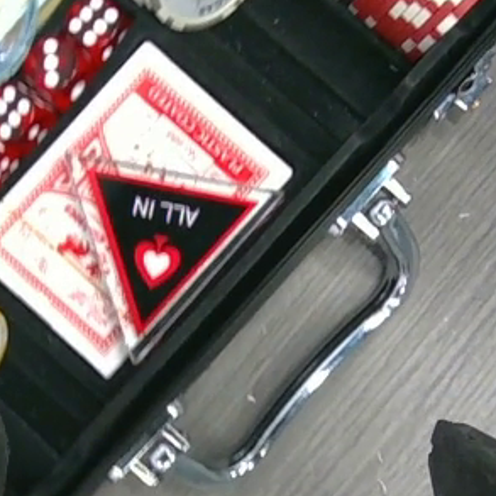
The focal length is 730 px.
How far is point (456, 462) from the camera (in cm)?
13.3
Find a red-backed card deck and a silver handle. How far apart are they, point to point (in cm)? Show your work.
Red-backed card deck: at (115, 225), depth ≈ 23.1 cm
Silver handle: at (161, 461), depth ≈ 23.2 cm
Difference across the image ≈ 7.6 cm
Depth difference = 23.2 - 23.1 = 0.1 cm
Total distance = sqrt(difference across the image^2 + depth difference^2) = sqrt(7.6^2 + 0.1^2) = 7.6 cm
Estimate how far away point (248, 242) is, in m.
0.224
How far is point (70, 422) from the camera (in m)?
0.252
